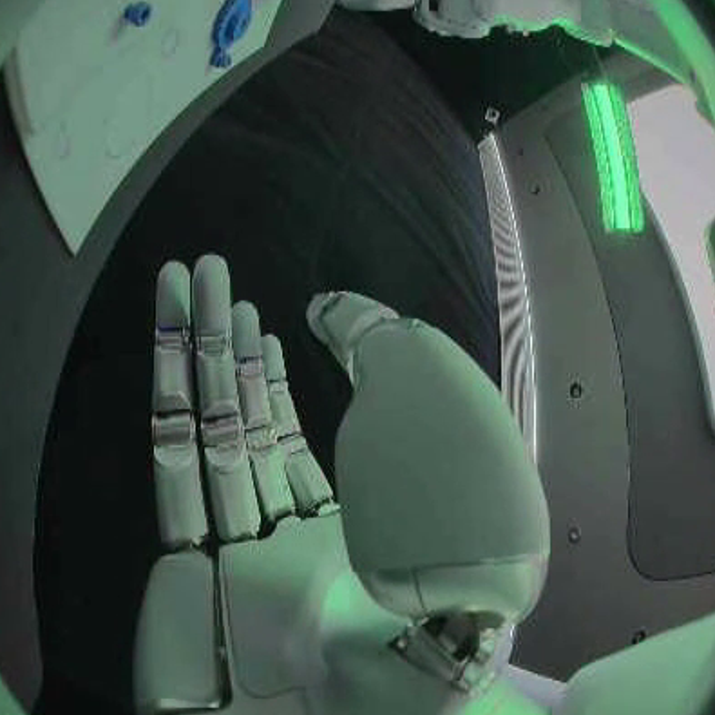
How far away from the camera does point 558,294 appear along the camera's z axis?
1.650 meters

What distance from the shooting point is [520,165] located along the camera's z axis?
7.209 feet

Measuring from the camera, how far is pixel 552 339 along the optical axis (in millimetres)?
1611

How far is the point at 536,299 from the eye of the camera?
1792 millimetres

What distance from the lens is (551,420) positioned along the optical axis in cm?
146.8

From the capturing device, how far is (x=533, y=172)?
2.052 m

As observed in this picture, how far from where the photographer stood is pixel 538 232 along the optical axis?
1.901 m

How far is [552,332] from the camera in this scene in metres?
1.621

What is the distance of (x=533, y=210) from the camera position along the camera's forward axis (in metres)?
1.985
